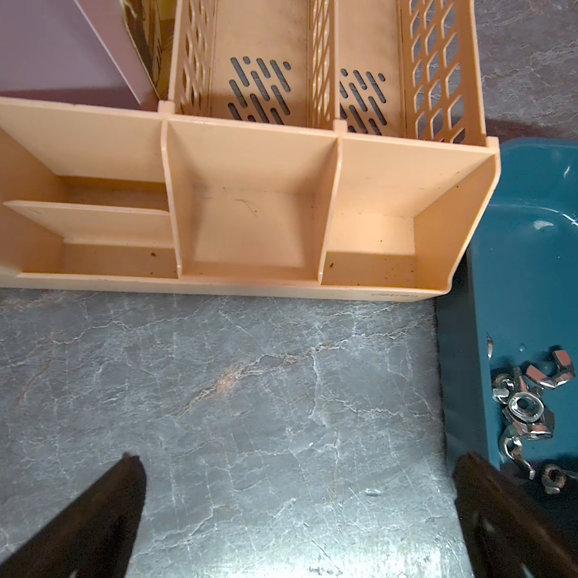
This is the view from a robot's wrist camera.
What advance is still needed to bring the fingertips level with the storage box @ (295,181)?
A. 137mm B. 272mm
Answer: A
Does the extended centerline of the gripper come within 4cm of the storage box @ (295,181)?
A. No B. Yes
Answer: A
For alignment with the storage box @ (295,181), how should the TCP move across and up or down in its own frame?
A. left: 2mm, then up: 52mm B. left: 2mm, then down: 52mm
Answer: A
